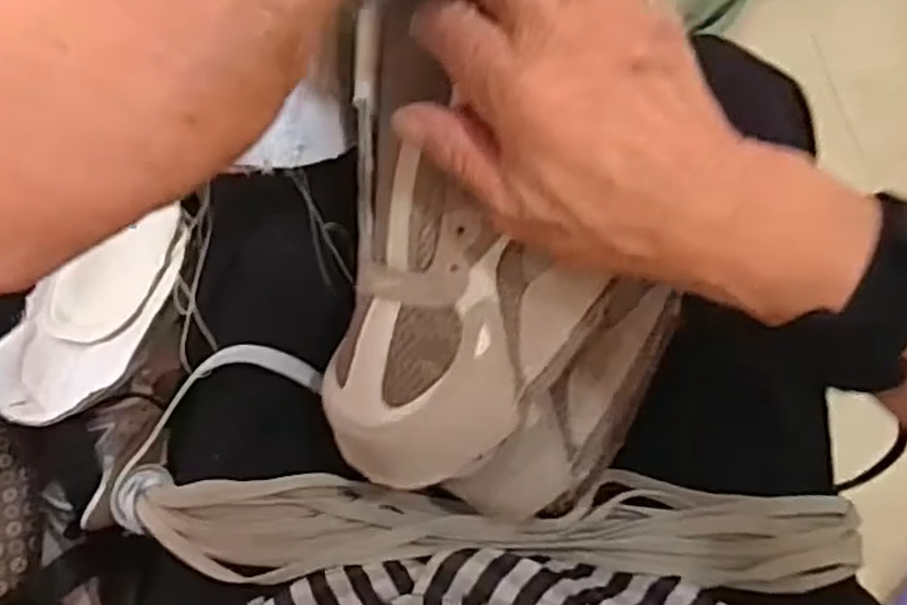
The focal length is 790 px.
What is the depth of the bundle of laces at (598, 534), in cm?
38.5
